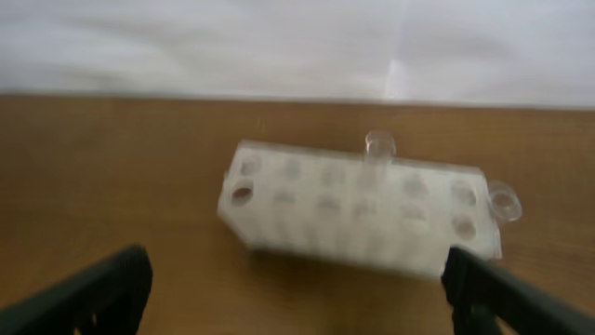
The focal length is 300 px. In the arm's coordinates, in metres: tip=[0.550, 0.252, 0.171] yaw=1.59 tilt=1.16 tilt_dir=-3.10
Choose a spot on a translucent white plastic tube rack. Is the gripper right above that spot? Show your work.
Translucent white plastic tube rack: pixel (358, 219)
Where the gripper would land: (324, 322)
Gap right in the picture ≈ 0.026 m
Gap up in the picture ≈ 0.056 m
Picture right, in the arm's axes = (cos(yaw), sin(yaw)) = (cos(1.59), sin(1.59)) = (-0.019, 1.000)
Picture up, in the arm's axes = (-sin(yaw), cos(yaw)) = (-1.000, -0.019)
Move = gap right × picture right + gap up × picture up = 0.026 × (-0.019, 1.000) + 0.056 × (-1.000, -0.019) = (-0.056, 0.025) m
Target = tip + move = (0.550, 0.252) + (-0.056, 0.025) = (0.494, 0.277) m
Length of the move = √((-0.056)² + 0.025²) = 0.061 m
Lined up (within 0.02 m)? 0.061 ≥ 0.02, so no
